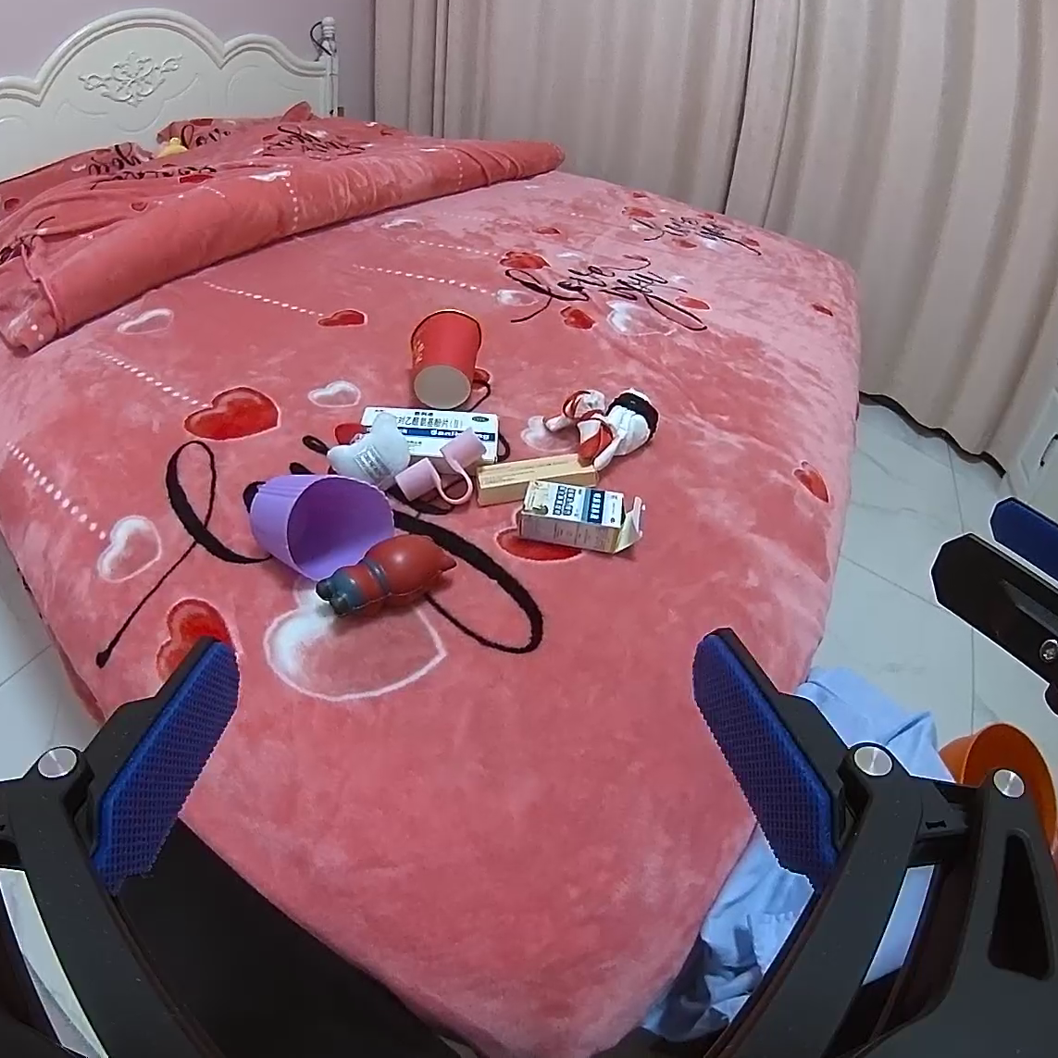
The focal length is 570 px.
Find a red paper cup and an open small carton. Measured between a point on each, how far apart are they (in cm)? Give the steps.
Red paper cup: at (444, 355), depth: about 48.9 cm
Open small carton: at (574, 515), depth: about 37.4 cm
Offset in the image plane: about 16.1 cm
Depth offset = 48.9 - 37.4 = 11.5 cm
Total distance = sqrt(offset in the image plane^2 + depth offset^2) = sqrt(16.1^2 + 11.5^2) = 19.8 cm
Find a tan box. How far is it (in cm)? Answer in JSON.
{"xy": [528, 471], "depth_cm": 42.7}
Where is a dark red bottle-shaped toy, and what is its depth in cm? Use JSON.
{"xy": [386, 578], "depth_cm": 32.8}
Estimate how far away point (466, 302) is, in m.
0.726
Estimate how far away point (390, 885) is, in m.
0.215
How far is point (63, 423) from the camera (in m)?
0.490
